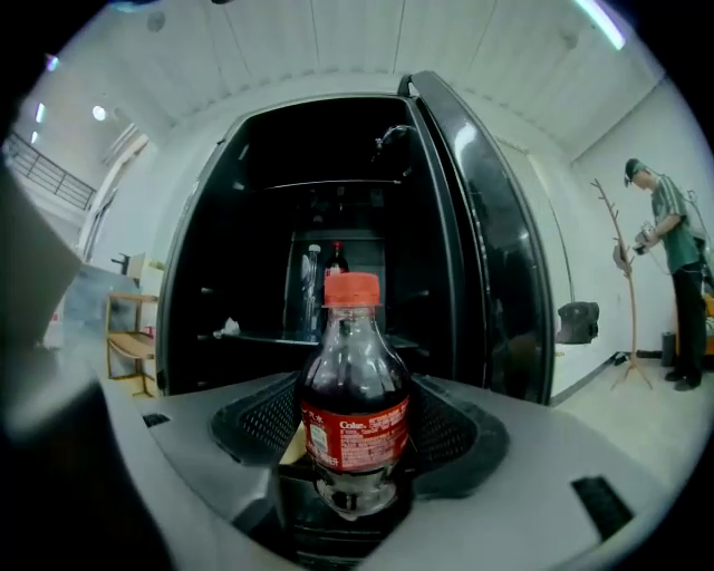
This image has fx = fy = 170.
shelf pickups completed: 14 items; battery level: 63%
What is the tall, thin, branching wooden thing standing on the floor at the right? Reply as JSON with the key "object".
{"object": "coat rack"}
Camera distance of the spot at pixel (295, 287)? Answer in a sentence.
From where the picture was taken, the spot at pixel (295, 287) is about 460 mm away.
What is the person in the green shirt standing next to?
A wooden coat rack
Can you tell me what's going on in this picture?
A wide fisheye view from a gripper shows a cola bottle in front of an open black cabinet or fridge, in a white room where a person stands off to the right.
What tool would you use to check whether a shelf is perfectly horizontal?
A spirit level
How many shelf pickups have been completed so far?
14 items have been picked up from the shelf so far.
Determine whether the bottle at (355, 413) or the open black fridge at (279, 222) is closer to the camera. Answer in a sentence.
Of the two, the bottle at (355, 413) and the open black fridge at (279, 222), the one nearest the camera is the bottle.
